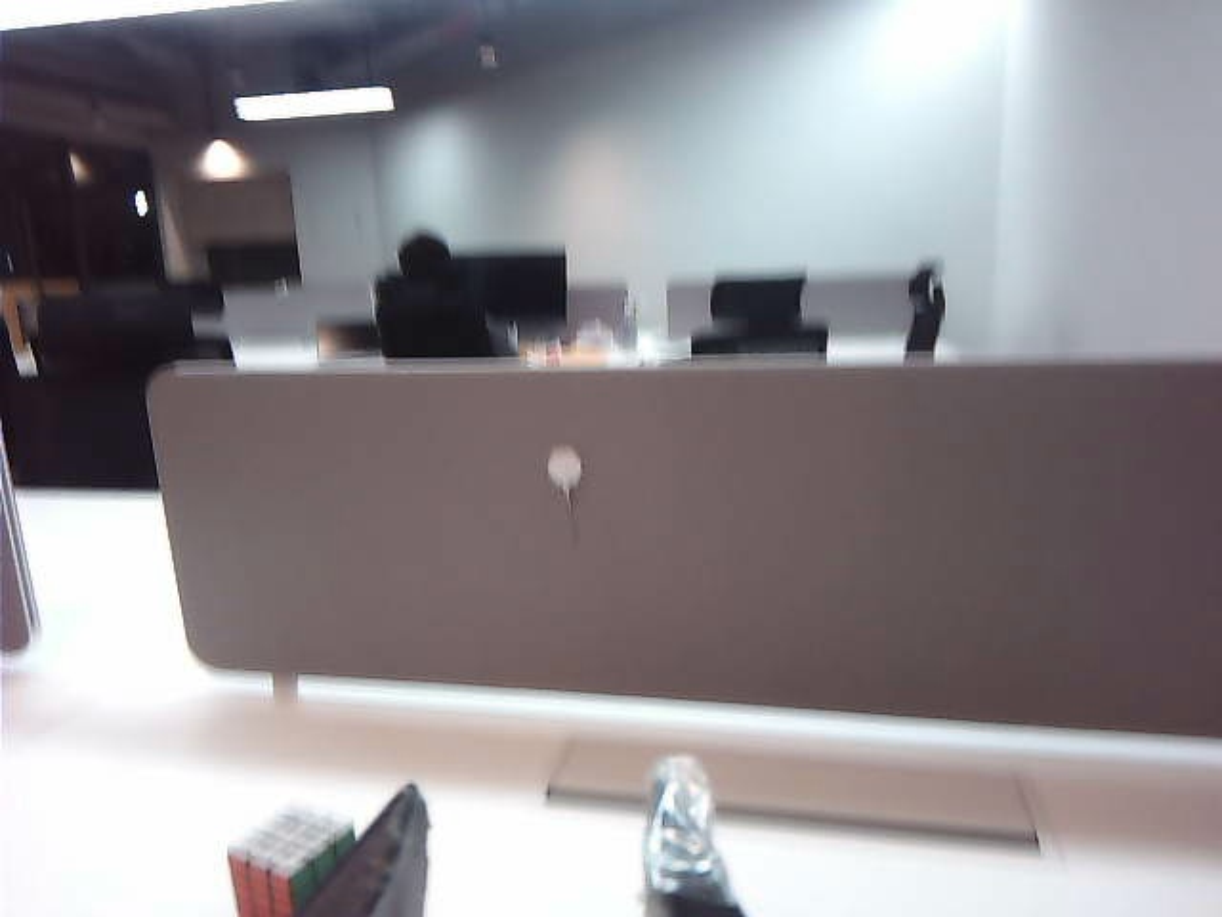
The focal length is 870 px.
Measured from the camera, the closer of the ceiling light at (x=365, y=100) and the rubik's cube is the rubik's cube.
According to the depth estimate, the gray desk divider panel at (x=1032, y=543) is 697 millimeters from the camera.
